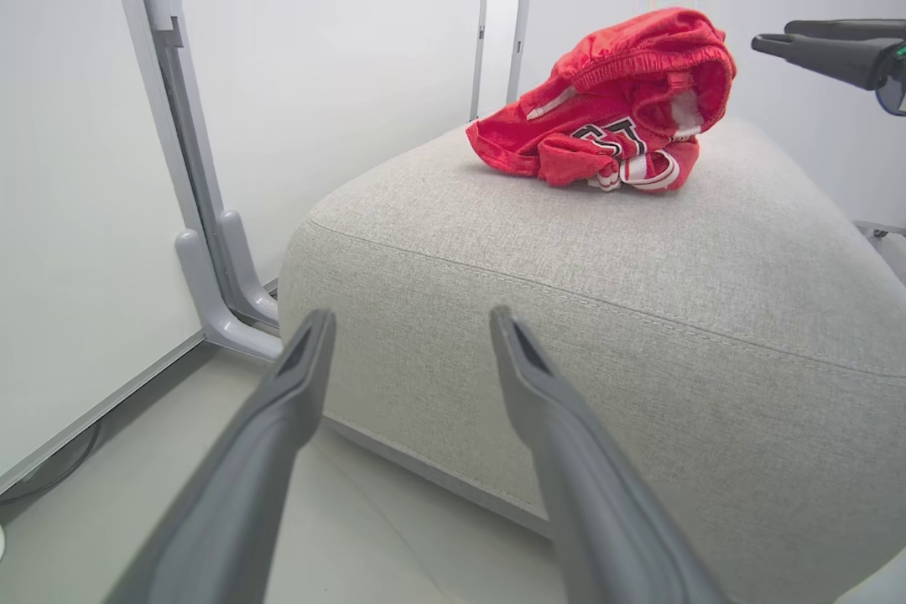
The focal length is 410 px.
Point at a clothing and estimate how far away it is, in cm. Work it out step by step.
Position in the image: (602, 127)
Edge pixels: (569, 52), (673, 188)
Span in the image = √((673 - 569)² + (188 - 52)²) = 171 px
Actual span ≈ 14.9 cm
Depth = focal length × actual span / span in the image = 410 × 14.9 / 171 = 35.7 cm
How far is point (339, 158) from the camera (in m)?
0.855
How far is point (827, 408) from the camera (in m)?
0.233
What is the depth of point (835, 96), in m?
0.940
